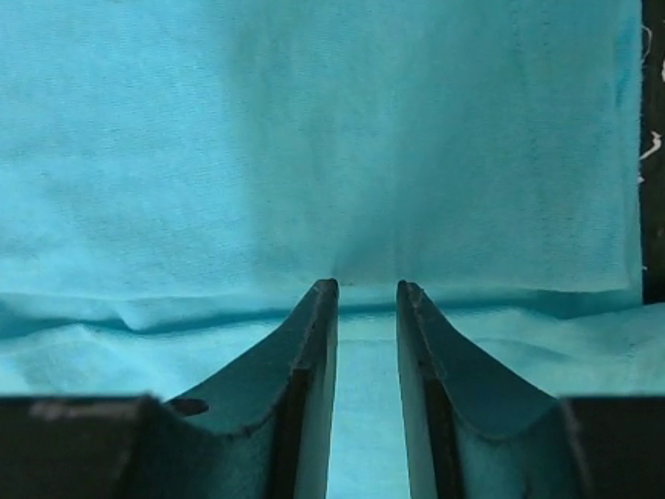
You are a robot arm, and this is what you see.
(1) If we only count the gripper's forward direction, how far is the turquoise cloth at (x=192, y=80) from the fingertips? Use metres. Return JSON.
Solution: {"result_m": 0.035}
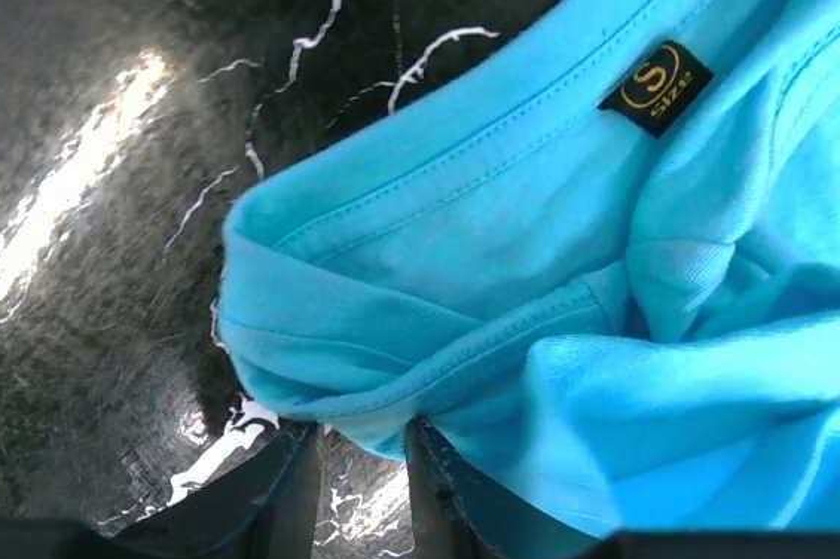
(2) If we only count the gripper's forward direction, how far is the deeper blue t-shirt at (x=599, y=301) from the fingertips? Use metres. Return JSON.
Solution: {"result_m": 0.017}
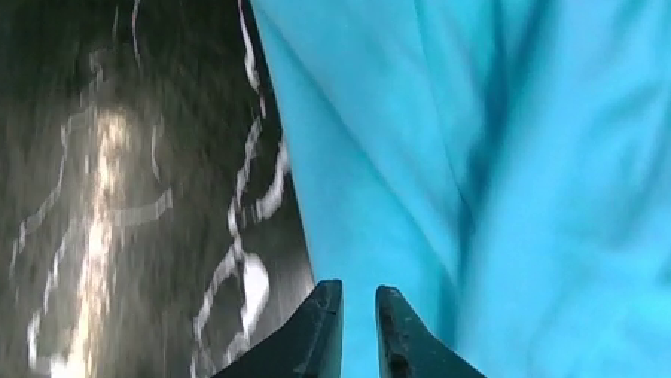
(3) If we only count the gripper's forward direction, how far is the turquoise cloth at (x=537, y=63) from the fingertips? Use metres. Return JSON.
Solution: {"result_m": 0.068}
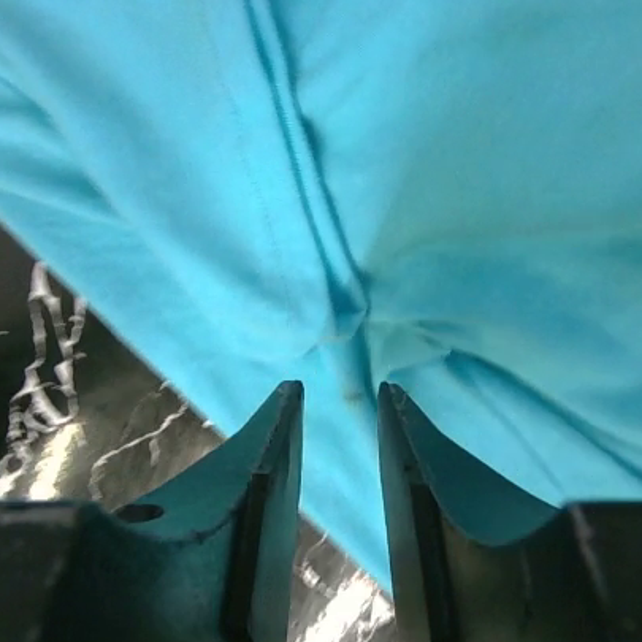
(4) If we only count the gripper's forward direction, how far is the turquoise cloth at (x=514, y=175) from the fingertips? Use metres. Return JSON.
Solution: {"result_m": 0.037}
